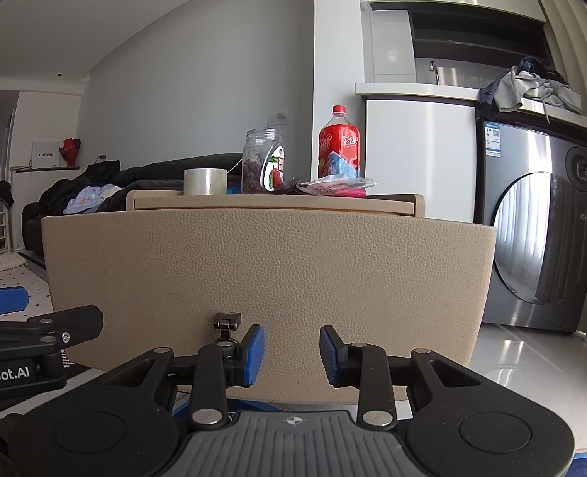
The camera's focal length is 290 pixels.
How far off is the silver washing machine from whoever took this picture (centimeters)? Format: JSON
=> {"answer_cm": 81.9}
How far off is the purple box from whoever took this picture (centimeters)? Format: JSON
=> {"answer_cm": null}
